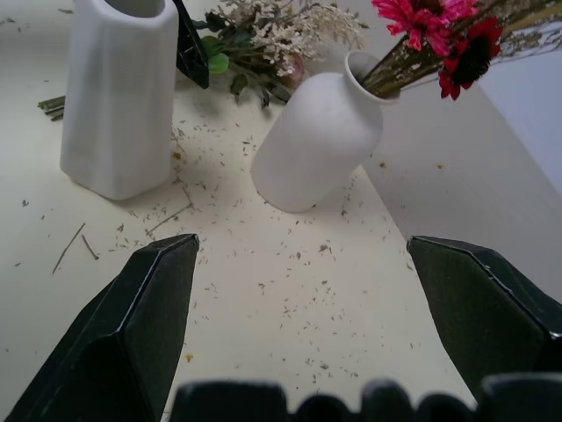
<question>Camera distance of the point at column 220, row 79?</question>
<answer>0.371 meters, roughly.</answer>
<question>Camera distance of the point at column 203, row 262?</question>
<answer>0.277 meters, roughly.</answer>
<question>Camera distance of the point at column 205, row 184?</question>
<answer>0.308 meters, roughly.</answer>
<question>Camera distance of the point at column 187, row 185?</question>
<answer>0.299 meters, roughly.</answer>
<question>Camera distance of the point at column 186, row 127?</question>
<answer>0.325 meters, roughly.</answer>
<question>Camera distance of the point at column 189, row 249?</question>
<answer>0.097 meters, roughly.</answer>
